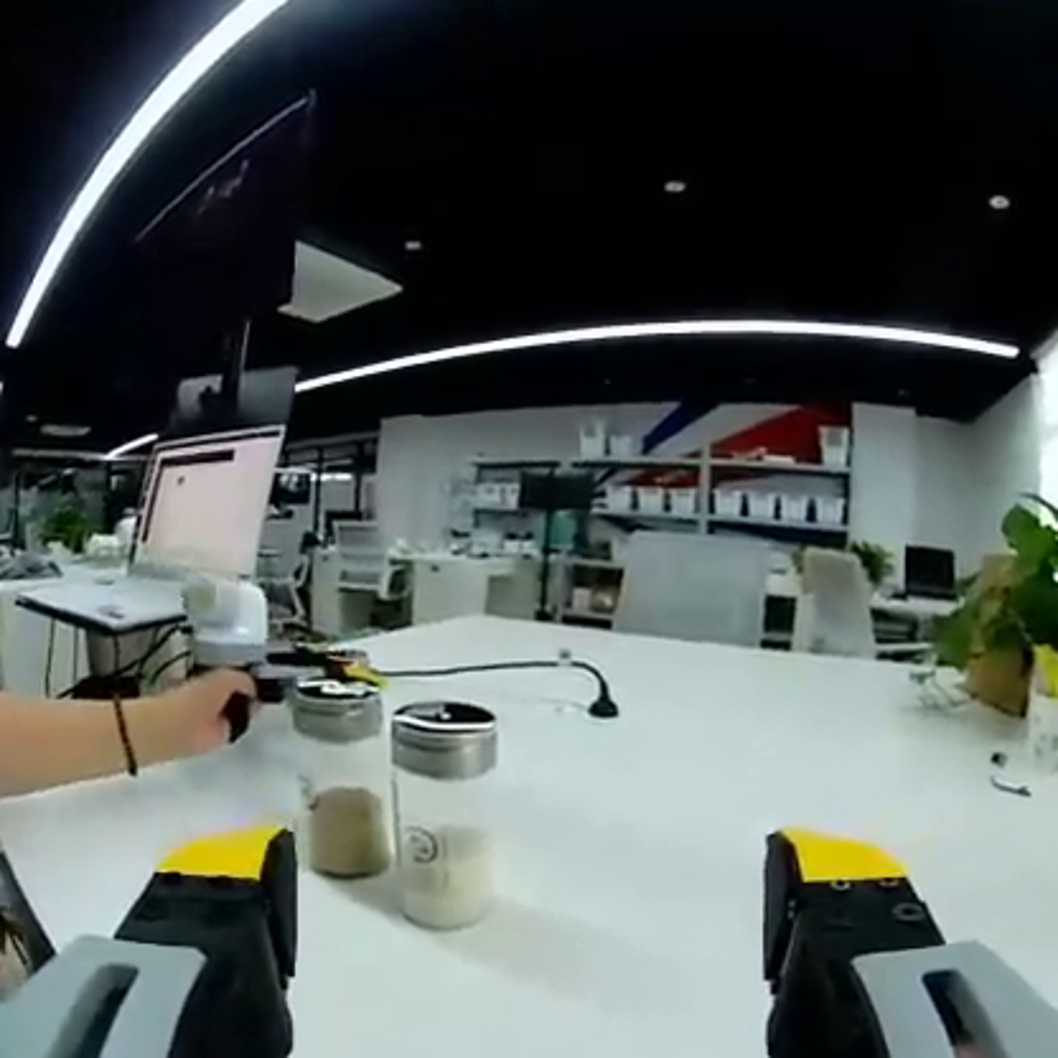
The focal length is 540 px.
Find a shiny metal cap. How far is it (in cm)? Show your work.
Position in the image: (446, 738)
Edges: (392, 741), (494, 741)
Size in pixels = 494 - 392 = 102 px
Real size ≈ 5.1 cm
Depth = focal length * real size / size in pixels = 540 * 5.1 / 102 = 27.0 cm
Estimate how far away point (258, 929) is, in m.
0.07
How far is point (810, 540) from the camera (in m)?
4.54
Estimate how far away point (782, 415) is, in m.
4.70
